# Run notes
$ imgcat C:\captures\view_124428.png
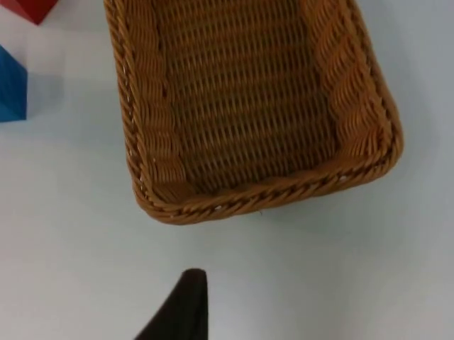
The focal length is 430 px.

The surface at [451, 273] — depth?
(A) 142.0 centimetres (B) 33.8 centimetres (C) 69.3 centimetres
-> (B) 33.8 centimetres
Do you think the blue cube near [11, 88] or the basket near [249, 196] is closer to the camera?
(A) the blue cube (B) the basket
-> (B) the basket
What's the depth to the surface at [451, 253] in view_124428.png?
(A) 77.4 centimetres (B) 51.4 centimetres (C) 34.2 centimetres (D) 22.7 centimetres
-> (C) 34.2 centimetres
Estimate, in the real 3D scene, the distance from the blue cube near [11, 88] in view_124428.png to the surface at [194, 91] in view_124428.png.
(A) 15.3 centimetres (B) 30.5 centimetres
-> (A) 15.3 centimetres
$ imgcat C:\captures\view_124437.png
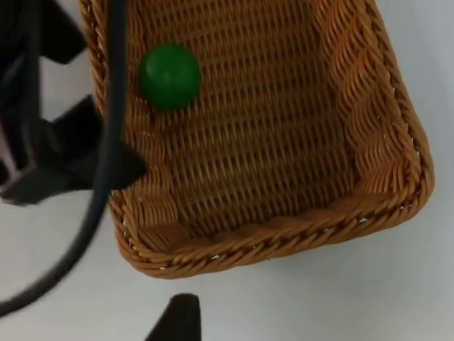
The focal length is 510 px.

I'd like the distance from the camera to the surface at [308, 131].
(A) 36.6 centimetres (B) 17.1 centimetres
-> (A) 36.6 centimetres
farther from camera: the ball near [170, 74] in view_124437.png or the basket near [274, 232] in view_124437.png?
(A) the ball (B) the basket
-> (A) the ball
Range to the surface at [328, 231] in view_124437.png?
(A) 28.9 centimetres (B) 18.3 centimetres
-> (A) 28.9 centimetres
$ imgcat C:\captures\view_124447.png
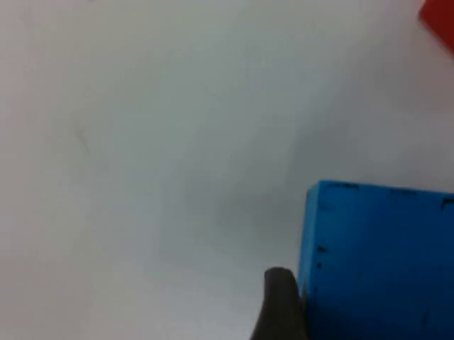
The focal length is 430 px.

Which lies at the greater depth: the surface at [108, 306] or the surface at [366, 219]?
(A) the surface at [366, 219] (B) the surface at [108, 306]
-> (B) the surface at [108, 306]
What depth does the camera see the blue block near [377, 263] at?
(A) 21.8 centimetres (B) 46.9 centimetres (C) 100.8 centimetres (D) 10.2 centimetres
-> (D) 10.2 centimetres
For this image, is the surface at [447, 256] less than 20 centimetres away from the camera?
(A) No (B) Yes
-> (B) Yes
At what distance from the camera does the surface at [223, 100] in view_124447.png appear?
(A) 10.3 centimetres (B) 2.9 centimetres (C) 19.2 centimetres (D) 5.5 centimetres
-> (C) 19.2 centimetres
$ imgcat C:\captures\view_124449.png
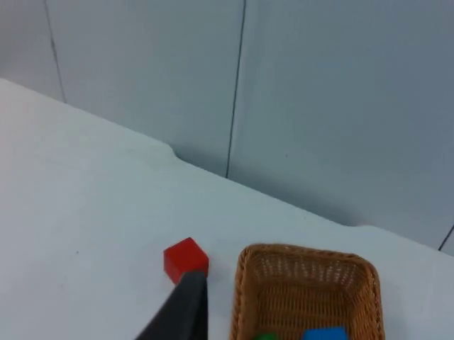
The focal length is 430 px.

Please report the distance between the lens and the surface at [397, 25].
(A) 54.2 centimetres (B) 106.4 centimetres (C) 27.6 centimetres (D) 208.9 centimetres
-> (A) 54.2 centimetres
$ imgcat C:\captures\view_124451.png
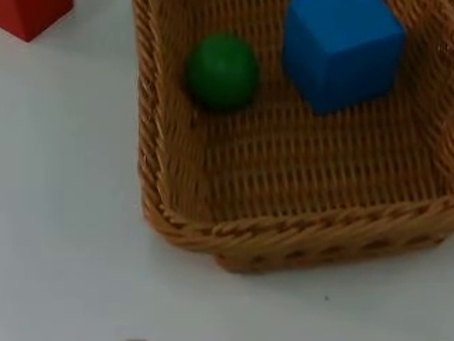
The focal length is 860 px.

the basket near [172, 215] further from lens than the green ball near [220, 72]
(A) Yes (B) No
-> (B) No
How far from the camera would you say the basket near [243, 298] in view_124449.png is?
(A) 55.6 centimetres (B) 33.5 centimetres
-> (A) 55.6 centimetres
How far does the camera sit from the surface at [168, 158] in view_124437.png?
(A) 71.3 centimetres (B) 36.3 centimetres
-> (B) 36.3 centimetres
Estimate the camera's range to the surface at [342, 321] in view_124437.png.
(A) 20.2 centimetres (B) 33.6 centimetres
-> (B) 33.6 centimetres
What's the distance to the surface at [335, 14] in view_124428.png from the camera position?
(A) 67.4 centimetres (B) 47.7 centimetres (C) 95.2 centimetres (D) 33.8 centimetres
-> (D) 33.8 centimetres
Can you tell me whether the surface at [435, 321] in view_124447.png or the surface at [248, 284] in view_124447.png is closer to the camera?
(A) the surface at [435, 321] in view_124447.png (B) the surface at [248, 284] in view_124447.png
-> (A) the surface at [435, 321] in view_124447.png
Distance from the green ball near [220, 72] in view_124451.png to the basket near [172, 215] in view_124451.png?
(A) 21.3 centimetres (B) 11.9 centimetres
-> (B) 11.9 centimetres
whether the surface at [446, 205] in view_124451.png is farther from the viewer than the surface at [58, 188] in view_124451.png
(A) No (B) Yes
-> (A) No
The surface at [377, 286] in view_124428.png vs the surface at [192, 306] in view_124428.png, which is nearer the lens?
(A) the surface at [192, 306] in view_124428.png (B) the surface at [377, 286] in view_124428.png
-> (A) the surface at [192, 306] in view_124428.png
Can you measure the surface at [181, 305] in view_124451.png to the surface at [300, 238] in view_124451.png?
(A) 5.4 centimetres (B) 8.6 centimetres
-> (B) 8.6 centimetres
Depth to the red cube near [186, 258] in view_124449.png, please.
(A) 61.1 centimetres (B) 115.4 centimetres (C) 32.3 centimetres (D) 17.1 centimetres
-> (A) 61.1 centimetres
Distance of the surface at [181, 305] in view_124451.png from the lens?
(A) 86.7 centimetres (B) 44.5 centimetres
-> (B) 44.5 centimetres
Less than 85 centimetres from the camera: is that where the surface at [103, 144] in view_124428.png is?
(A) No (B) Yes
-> (B) Yes
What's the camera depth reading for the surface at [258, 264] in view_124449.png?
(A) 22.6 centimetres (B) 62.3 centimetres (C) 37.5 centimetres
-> (B) 62.3 centimetres
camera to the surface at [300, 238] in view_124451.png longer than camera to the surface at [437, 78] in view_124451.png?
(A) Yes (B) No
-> (B) No
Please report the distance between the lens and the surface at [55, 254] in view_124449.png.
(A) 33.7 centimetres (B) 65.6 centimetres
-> (B) 65.6 centimetres
